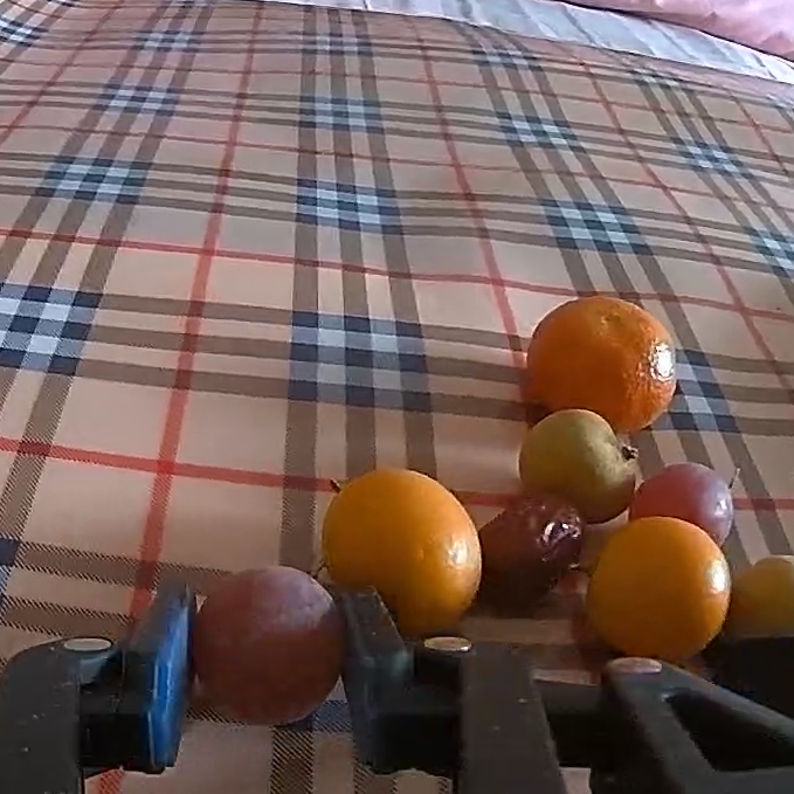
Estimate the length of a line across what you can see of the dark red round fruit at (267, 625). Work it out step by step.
Real size: about 2.6 cm
Edge pixels: (265, 725), (269, 566)
Size in the image = sqrt((269 - 265)^2 + (725 - 566)^2) = 159 px
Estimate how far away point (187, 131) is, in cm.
37.6
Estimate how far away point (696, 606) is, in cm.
16.2
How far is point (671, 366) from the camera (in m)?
0.229
